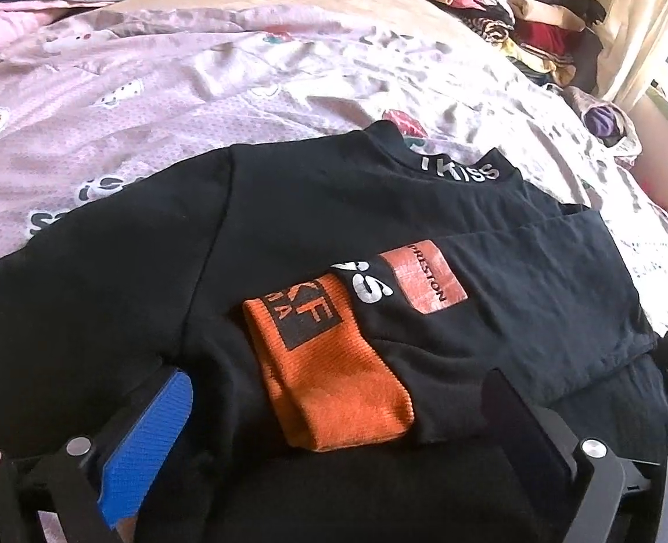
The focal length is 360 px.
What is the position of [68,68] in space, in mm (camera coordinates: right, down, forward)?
(-306, -234, 277)

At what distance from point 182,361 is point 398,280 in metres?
0.119

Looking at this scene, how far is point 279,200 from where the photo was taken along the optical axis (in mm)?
205

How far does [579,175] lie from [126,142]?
21.38 inches

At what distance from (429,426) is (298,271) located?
3.89 inches

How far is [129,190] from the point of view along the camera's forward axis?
7.41 inches

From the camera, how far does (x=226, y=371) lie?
13.5 cm

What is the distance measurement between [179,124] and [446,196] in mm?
215

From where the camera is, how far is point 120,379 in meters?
0.120

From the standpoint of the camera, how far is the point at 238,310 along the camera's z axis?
0.161 meters

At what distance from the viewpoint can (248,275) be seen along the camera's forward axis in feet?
0.564

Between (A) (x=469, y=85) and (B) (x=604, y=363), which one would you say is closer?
(B) (x=604, y=363)

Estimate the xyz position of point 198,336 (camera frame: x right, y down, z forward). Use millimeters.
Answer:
(-54, 26, 135)

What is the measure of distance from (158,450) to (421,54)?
62.2cm

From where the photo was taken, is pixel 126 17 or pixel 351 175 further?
pixel 126 17

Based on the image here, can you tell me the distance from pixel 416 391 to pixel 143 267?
14.1 centimetres

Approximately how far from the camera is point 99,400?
11.5 centimetres

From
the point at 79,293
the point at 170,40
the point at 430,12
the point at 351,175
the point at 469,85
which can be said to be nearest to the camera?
the point at 79,293

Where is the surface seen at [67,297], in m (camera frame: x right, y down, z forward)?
(-0.133, 0.013, 0.142)

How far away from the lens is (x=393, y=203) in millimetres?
232

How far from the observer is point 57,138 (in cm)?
20.8

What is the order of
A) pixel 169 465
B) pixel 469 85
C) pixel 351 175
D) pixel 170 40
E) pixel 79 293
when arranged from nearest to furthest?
pixel 169 465
pixel 79 293
pixel 351 175
pixel 170 40
pixel 469 85
